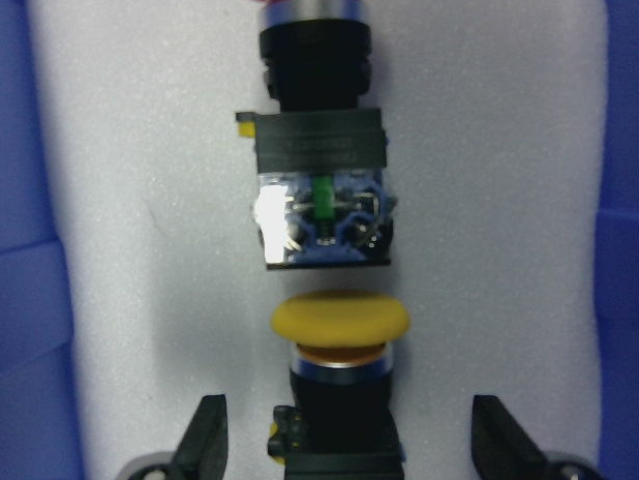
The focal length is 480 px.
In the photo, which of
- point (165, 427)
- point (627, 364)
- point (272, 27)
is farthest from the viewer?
point (165, 427)

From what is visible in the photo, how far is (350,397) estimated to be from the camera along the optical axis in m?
0.13

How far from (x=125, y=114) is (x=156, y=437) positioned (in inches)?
4.20

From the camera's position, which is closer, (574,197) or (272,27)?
(272,27)

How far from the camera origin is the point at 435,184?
15.0 centimetres

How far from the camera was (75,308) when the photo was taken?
0.16 m

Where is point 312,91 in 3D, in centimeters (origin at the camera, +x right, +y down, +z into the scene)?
(-0.2, -3.7, 12.1)

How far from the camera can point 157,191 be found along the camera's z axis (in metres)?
0.15

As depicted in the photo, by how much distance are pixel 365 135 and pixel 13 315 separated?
0.350ft

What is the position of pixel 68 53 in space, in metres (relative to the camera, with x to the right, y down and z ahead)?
(-0.078, -0.058, 0.148)

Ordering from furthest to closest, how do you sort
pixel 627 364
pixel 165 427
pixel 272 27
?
pixel 165 427 → pixel 627 364 → pixel 272 27

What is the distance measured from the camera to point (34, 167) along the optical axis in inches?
5.76

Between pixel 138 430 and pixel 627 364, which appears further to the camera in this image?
pixel 138 430

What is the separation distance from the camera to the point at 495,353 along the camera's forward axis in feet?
0.51

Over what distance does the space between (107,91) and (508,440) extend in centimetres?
15.2

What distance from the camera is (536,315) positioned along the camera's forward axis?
0.15 metres

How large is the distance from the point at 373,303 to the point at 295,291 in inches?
1.13

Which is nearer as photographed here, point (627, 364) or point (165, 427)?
point (627, 364)

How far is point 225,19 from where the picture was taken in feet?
0.48

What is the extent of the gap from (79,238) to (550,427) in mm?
166

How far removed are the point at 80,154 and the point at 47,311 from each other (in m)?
0.05

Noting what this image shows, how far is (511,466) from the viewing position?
0.392ft

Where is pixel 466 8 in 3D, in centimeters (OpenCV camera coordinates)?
(4.4, -6.9, 14.4)
